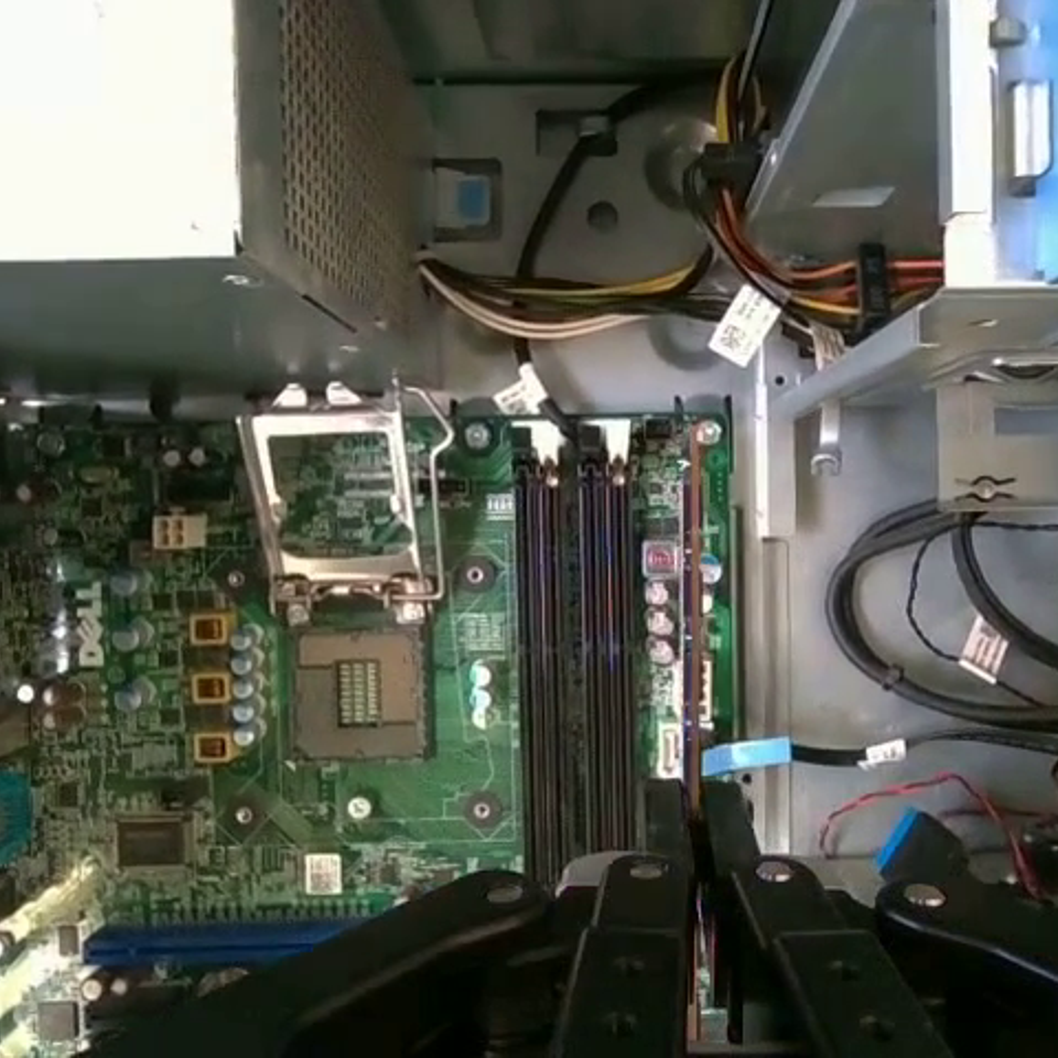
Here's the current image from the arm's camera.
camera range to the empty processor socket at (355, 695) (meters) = 0.274
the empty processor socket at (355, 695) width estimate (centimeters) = 4.1
